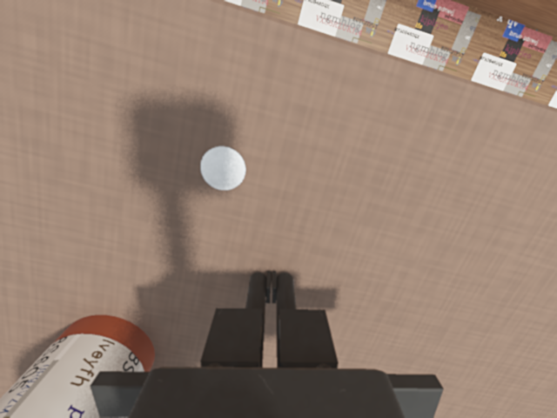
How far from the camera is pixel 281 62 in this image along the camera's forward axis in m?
0.12

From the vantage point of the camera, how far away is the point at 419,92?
0.12 m

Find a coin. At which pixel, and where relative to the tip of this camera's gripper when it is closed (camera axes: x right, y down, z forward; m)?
(223,167), offset (-0.023, -0.060, -0.024)

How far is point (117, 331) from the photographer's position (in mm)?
153

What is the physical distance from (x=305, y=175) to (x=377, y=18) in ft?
2.26

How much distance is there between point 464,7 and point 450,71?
135 mm

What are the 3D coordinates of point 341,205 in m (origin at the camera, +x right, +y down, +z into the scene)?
(0.033, -0.002, 0.140)

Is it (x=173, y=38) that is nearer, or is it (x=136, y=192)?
(x=173, y=38)

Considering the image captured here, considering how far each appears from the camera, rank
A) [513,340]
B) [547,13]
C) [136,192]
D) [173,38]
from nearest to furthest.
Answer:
[173,38] < [136,192] < [513,340] < [547,13]

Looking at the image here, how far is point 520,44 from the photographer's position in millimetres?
652

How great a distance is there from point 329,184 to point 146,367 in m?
0.15

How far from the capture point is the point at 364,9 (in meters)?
0.62

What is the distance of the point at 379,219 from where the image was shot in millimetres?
143

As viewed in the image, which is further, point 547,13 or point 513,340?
point 547,13

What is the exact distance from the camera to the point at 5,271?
0.486ft

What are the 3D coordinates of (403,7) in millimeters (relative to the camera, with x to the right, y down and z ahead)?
(290, -468, 620)

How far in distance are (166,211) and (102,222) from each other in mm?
35

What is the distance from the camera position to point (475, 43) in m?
0.65
